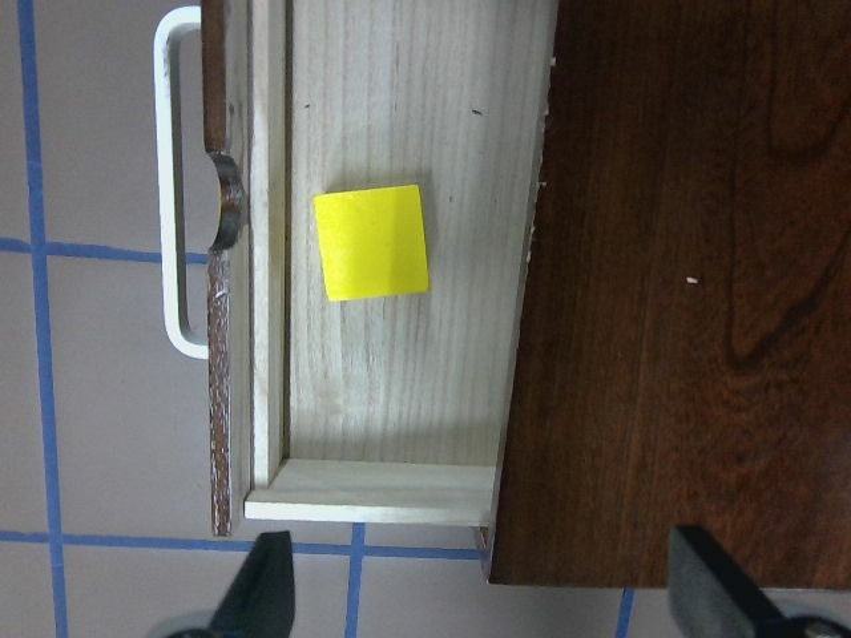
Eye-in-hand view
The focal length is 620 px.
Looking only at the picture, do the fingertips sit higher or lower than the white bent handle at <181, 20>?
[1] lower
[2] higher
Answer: 1
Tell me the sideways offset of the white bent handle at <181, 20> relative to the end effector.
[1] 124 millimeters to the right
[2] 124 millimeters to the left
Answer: 2
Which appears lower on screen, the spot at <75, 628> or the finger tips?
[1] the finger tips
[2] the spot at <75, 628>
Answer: 2
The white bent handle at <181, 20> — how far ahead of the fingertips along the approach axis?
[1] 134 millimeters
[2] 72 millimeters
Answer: 1
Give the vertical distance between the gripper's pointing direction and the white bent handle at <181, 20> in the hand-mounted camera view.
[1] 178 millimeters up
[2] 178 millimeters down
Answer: 1
